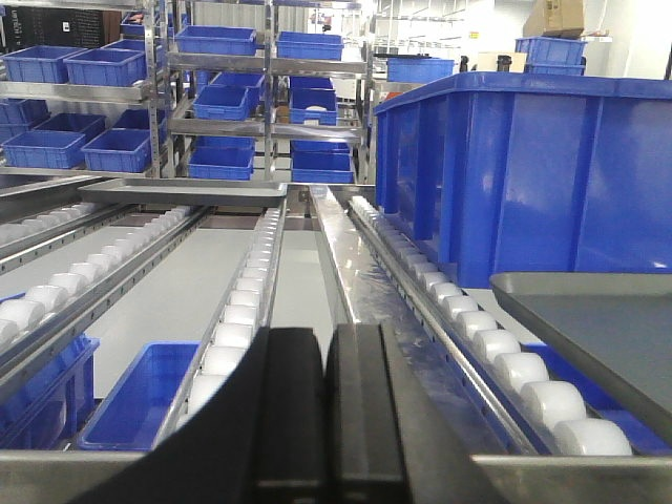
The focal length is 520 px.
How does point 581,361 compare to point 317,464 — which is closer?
point 317,464

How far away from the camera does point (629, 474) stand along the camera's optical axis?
0.177 m

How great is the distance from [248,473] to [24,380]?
0.326 metres

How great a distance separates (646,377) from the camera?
270 millimetres

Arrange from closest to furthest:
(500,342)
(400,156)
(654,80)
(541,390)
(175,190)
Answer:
(541,390) → (500,342) → (654,80) → (400,156) → (175,190)

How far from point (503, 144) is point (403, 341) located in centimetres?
17.3

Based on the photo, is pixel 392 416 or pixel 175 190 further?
pixel 175 190

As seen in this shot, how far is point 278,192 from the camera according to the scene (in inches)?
37.62

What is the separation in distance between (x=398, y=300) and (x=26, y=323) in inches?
10.44

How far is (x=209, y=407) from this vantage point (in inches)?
3.25

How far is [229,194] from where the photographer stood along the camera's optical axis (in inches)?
34.04

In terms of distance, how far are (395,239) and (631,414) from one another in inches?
14.90

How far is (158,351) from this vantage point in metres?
1.291

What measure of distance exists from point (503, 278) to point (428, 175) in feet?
0.513

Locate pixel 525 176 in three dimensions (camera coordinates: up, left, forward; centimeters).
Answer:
(4.0, -15.6, 40.5)

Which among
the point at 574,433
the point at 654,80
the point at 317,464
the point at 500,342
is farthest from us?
the point at 654,80

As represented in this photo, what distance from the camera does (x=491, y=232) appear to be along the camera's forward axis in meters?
0.415

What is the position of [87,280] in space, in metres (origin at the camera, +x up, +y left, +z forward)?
(-0.046, 0.211, 0.463)

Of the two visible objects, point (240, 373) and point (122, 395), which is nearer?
point (240, 373)

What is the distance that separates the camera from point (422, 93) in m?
0.506

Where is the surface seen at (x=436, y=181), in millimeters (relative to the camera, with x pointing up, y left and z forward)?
(46, -107, 501)

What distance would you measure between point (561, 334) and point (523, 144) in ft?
0.505

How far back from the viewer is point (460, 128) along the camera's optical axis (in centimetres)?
41.9
